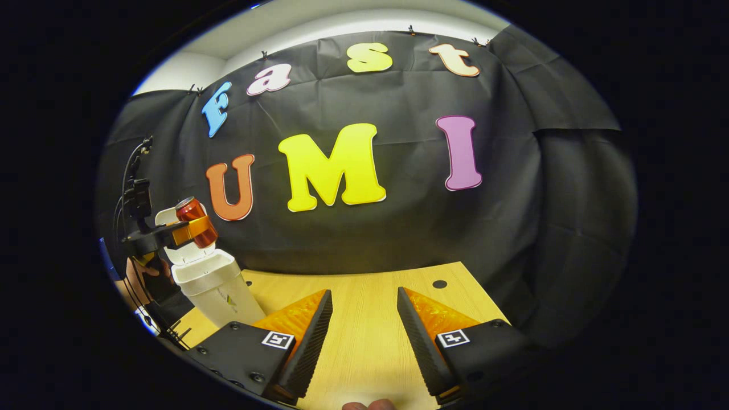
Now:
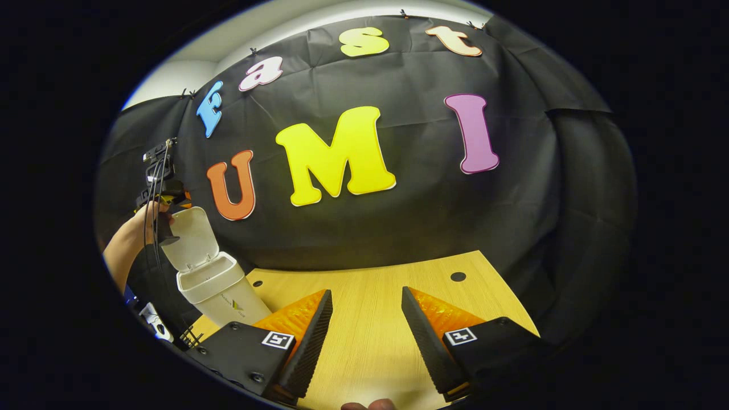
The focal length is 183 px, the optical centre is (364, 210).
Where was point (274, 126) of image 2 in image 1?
[278, 134]
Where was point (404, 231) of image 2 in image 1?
[391, 240]
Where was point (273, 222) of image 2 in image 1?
[268, 225]
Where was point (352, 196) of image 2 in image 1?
[346, 205]
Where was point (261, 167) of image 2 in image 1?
[261, 172]
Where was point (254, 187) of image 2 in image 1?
[252, 190]
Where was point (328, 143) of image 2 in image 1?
[327, 155]
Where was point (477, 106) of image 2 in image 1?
[466, 128]
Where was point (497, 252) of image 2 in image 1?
[477, 263]
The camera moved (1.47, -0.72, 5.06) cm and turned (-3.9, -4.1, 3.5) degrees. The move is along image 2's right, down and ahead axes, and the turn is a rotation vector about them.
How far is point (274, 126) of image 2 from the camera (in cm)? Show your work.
Same point in image 1: (278, 134)
Lens distortion: too large to triangulate
Depth ≈ 53.0 cm
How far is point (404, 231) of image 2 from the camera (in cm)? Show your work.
Same point in image 1: (391, 240)
Lens distortion: small
Corrected for the turn = (391, 240) rotated by (3.9, 4.1, -3.5) degrees = (406, 226)
Shift in y = 226 - 231 = -5 px, too small to triangulate
Depth ≈ 62.1 cm
